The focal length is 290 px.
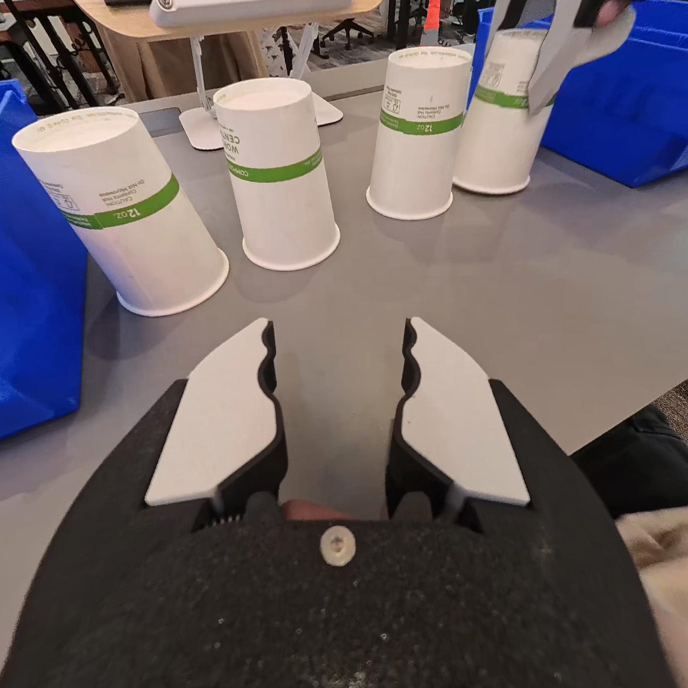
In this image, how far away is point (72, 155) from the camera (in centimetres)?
14.5

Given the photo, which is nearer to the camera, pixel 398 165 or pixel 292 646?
pixel 292 646

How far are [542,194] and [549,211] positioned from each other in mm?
32

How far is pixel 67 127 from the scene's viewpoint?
0.161m

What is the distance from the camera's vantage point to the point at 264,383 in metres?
0.092

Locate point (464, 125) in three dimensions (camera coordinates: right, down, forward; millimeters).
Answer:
(119, -215, 288)

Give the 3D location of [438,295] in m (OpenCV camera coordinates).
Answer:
(0.073, -0.038, 0.228)

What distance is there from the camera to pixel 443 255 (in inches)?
10.03

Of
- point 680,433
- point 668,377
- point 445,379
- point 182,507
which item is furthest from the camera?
point 680,433

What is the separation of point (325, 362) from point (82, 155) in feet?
0.552

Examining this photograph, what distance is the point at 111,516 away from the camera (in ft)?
0.185

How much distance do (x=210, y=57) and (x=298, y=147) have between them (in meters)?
1.760

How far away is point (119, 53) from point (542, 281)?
1.753m

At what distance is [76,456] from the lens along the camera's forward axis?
16.5 centimetres

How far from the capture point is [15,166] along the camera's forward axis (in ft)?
0.638

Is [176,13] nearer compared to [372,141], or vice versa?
[176,13]

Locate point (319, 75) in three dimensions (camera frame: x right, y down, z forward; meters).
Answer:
(-0.048, -0.528, 0.572)

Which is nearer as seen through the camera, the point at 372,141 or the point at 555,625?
the point at 555,625

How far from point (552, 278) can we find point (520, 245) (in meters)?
0.044

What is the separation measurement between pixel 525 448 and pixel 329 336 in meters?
0.151

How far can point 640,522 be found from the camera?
22.7 cm

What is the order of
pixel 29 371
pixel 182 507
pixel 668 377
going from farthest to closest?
1. pixel 668 377
2. pixel 29 371
3. pixel 182 507

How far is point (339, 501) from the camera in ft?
0.489
